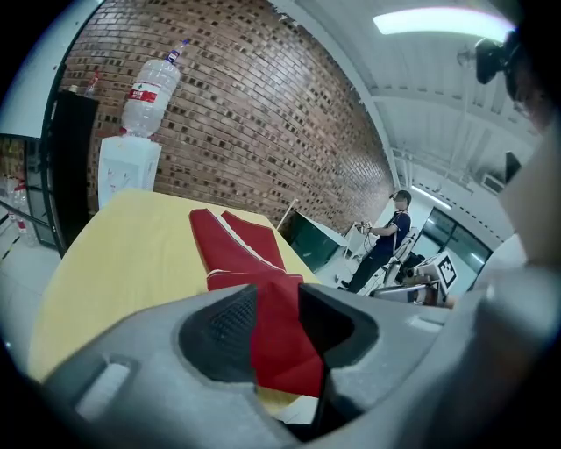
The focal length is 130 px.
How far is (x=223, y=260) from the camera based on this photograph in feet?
0.91

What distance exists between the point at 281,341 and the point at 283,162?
1.39m

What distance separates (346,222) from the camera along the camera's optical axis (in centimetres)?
276.5

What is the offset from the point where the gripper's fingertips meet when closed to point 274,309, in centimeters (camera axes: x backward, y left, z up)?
(-11.6, 1.8, -11.2)

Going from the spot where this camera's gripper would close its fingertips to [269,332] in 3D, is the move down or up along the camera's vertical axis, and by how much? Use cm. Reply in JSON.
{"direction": "down", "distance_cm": 13.4}

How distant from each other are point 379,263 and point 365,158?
171.9 cm

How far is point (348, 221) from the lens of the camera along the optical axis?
279.0 centimetres

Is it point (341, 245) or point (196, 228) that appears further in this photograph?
point (341, 245)

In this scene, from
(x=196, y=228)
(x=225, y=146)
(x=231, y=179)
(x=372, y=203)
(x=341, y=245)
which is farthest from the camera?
(x=372, y=203)

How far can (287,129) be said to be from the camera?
1.12 meters

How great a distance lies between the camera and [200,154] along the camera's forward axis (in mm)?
892

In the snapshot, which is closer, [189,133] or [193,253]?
[193,253]

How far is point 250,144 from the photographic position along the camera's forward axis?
1.04m

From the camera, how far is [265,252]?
1.241ft

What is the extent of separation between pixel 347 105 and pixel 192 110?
169.9cm

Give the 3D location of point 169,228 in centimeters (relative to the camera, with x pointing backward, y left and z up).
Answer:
(-28.1, 28.1, -1.6)

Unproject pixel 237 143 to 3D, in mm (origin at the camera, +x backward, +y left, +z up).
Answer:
(-991, 353, 661)

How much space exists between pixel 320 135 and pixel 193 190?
1430 mm

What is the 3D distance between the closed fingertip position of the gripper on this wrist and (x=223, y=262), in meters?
0.21

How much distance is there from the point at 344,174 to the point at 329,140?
2.176ft

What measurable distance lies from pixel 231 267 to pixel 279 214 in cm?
139.5

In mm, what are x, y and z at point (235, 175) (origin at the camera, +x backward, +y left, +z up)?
(-1134, 405, 420)

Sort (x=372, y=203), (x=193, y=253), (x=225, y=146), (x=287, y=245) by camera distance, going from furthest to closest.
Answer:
1. (x=372, y=203)
2. (x=225, y=146)
3. (x=287, y=245)
4. (x=193, y=253)

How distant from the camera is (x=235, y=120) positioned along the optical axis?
0.88 metres

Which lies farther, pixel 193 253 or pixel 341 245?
pixel 341 245

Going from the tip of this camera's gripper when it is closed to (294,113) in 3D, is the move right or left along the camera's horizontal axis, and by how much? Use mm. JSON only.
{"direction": "right", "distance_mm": 134}

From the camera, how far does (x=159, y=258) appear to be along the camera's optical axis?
203mm
